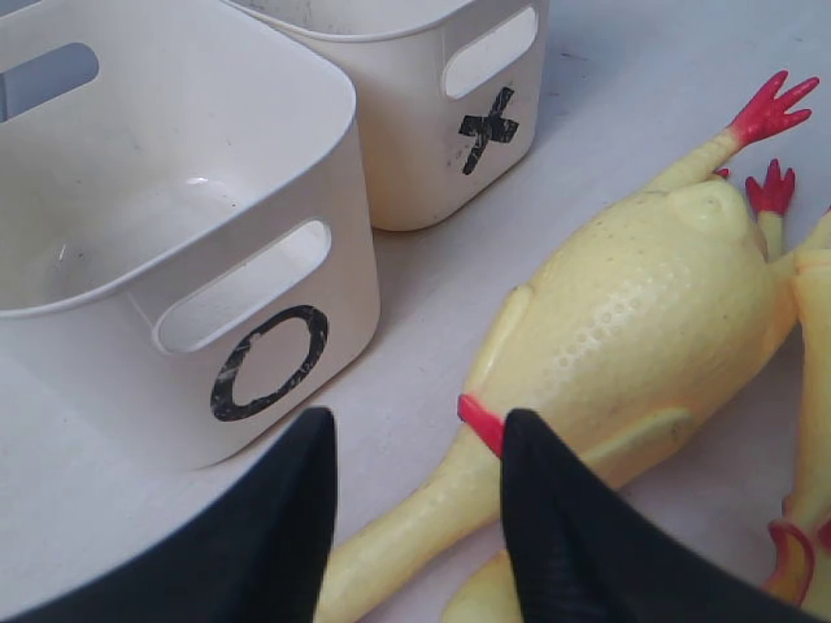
the red chicken feet seen at (766, 117) lateral side vs the fingertips = Right
TCP to the red chicken feet seen at (766, 117) along tool axis = 21 cm
Own-frame vertical fingertip shift toward the red chicken feet seen at (766, 117) = Up
